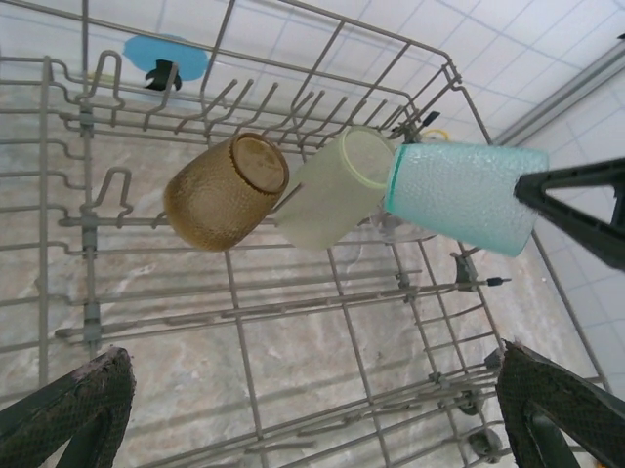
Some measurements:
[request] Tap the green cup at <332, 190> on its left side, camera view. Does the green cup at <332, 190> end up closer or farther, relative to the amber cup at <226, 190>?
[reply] farther
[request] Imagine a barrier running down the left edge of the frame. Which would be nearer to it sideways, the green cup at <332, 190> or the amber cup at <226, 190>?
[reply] the amber cup
